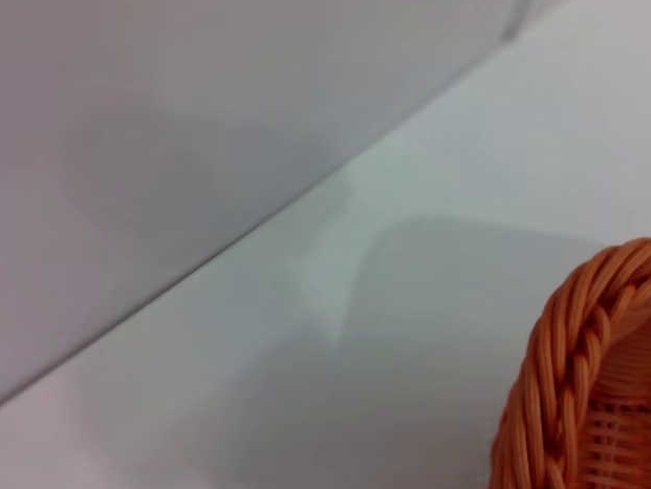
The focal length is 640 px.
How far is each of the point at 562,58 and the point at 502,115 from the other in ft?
0.145

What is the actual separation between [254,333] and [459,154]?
0.136m

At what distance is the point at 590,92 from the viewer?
0.324m

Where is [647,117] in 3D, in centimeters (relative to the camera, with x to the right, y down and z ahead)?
(15.7, -6.2, 31.8)

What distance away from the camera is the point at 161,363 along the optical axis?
318 millimetres

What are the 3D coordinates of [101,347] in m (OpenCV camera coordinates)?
(-0.113, 0.052, 0.322)

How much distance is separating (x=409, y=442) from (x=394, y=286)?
72 mm

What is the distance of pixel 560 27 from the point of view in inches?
13.27

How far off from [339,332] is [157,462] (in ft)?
0.351

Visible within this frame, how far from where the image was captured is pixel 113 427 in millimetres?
314

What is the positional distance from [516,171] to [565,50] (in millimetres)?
71

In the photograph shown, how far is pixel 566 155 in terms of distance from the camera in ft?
1.032

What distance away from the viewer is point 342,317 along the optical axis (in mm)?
309

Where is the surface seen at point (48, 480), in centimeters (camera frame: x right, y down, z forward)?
(-13.4, 11.4, 30.9)

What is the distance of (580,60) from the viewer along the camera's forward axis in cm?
32.9

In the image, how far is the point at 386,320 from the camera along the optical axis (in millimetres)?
307

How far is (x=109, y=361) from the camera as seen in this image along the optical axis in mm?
321

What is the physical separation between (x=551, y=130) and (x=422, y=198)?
71 millimetres
